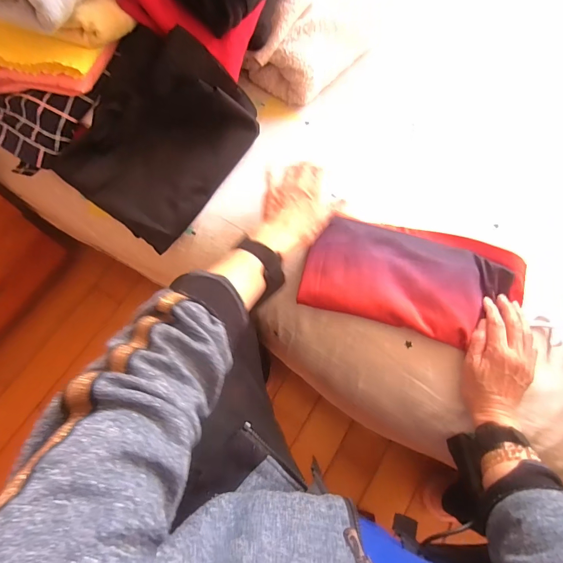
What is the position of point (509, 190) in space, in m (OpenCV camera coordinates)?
(0.372, -0.148, 0.604)

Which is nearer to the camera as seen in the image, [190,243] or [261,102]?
[190,243]

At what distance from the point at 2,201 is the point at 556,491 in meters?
0.906

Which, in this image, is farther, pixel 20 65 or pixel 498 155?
pixel 498 155

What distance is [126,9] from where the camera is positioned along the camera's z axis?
1.571ft

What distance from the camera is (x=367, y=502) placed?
0.795 meters

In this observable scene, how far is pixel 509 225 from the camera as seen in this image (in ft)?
1.906

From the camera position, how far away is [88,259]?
36.03 inches

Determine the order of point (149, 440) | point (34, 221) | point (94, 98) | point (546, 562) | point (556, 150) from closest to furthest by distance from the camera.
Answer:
1. point (149, 440)
2. point (546, 562)
3. point (94, 98)
4. point (556, 150)
5. point (34, 221)

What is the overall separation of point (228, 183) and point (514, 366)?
47.3cm

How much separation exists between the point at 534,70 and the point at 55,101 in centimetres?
77.5

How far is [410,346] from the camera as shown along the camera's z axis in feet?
1.679

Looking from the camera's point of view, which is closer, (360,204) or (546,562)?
(546,562)

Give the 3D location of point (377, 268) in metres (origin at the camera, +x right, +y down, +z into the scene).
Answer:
(0.132, -0.017, 0.507)

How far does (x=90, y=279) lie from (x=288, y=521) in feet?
2.798

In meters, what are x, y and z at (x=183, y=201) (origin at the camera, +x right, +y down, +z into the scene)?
(-0.143, -0.117, 0.539)

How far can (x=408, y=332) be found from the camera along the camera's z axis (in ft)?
1.676

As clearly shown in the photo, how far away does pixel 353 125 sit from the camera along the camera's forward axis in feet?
2.116

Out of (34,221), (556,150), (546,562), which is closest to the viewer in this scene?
(546,562)

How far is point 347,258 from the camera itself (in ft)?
1.686

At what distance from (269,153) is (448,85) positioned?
0.345 metres

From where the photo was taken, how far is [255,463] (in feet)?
1.372

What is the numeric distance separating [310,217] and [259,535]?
345mm
